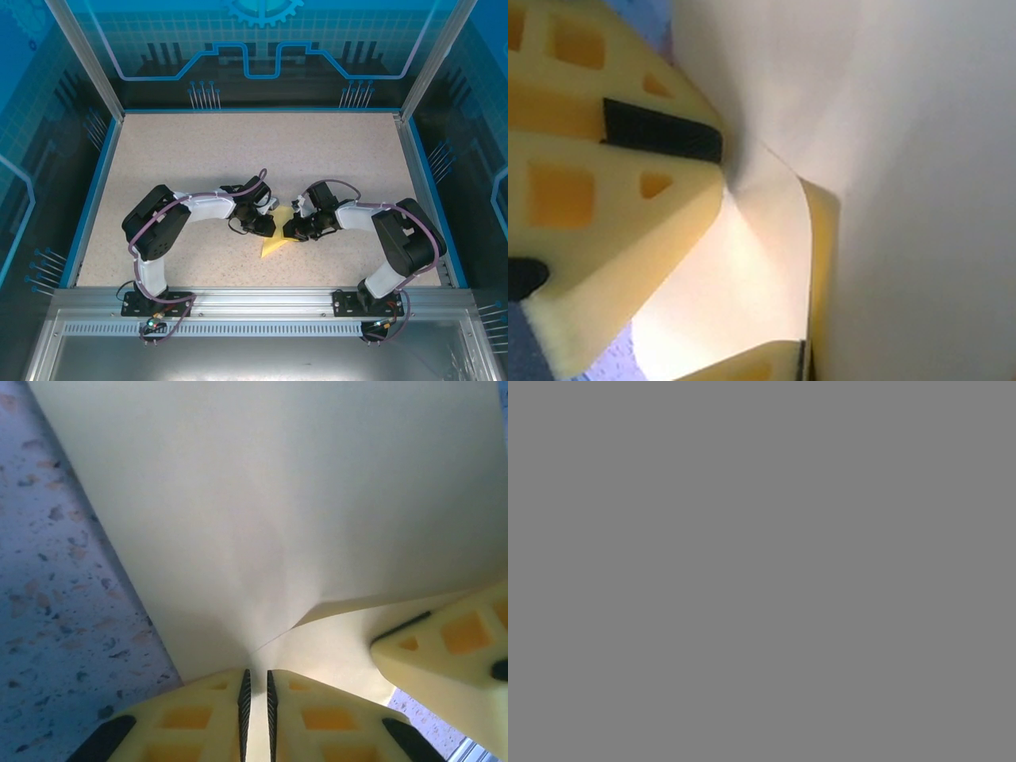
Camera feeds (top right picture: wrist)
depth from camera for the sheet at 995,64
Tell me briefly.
6.2 cm, roughly.
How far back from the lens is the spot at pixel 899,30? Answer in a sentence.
The camera is 7.1 cm from the spot at pixel 899,30.
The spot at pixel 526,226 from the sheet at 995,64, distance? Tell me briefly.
approx 6.2 cm
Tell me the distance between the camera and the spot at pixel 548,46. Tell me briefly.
Roughly 10.4 cm from the viewpoint.
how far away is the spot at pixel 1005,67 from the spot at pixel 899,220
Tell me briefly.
Looks like 2.6 cm.
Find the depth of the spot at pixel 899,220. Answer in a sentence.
It's roughly 8.1 cm from the lens.
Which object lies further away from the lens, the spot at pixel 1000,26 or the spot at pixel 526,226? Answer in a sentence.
The spot at pixel 526,226 lies farther out.
